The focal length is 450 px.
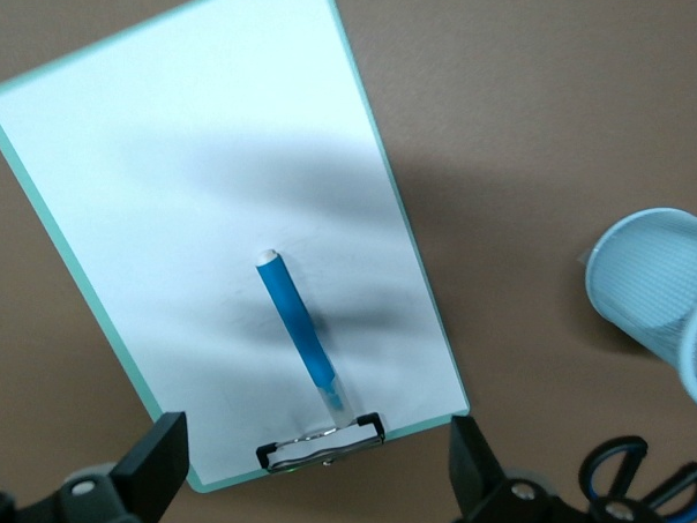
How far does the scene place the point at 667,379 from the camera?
30.9 cm

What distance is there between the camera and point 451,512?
0.345 meters

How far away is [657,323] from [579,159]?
10.7cm

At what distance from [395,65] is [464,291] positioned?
0.147m

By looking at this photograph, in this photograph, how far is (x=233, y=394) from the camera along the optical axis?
1.045ft

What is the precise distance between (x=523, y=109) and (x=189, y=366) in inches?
10.84

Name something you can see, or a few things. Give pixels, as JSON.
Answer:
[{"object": "pale blue mesh cup", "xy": [656, 294]}]

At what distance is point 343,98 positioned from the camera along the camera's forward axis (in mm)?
263

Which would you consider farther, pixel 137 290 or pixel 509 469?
pixel 509 469

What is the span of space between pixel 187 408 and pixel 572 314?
278 millimetres

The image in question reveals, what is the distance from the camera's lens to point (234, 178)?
0.277m

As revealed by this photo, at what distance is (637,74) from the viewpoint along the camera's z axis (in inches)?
10.10

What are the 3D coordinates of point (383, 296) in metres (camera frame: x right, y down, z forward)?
(0.023, 0.023, 0.295)

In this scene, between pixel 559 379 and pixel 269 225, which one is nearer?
pixel 269 225

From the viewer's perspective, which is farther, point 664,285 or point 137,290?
point 137,290

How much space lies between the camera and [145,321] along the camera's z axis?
305mm

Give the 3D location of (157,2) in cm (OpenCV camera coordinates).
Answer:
(-10.8, -14.7, 25.3)

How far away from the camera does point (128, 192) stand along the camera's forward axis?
281mm
